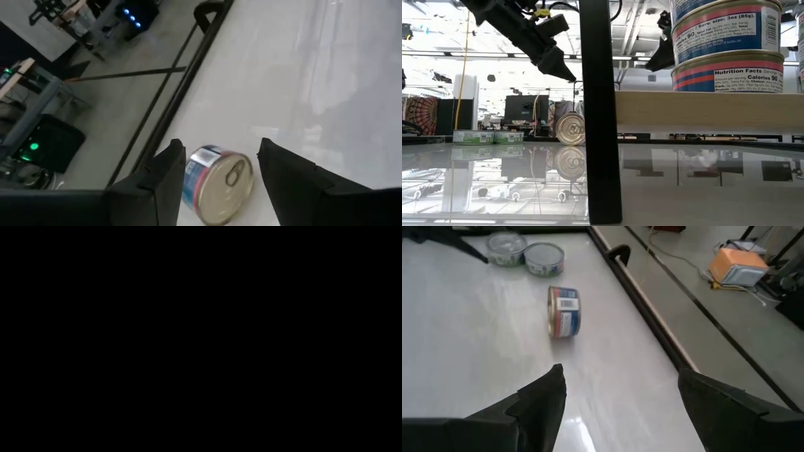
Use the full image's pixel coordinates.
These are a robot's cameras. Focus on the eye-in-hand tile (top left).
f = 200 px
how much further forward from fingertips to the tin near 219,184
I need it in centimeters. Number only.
9

